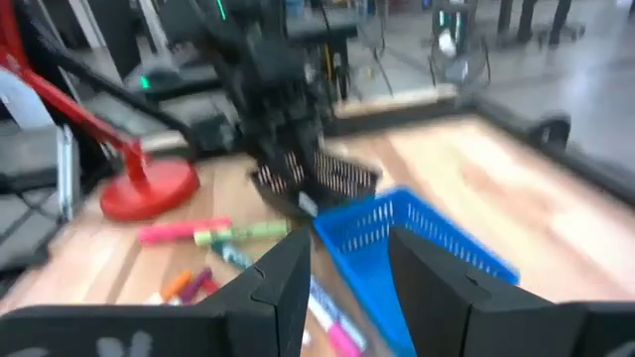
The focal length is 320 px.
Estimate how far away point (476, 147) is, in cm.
52.4
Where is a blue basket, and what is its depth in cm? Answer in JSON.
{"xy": [353, 226], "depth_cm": 34.7}
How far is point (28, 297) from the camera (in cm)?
36.4
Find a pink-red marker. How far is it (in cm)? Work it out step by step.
Position in the image: (164, 233)
Endpoints: (138, 236), (230, 225)
Span in the image = √((230 - 138)² + (236 - 225)²) = 93 px
True span ≈ 12.2 cm
Distance from the camera = focal length · true span / span in the image = 320 · 12.2 / 93 = 42.0 cm
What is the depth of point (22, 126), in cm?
343.7
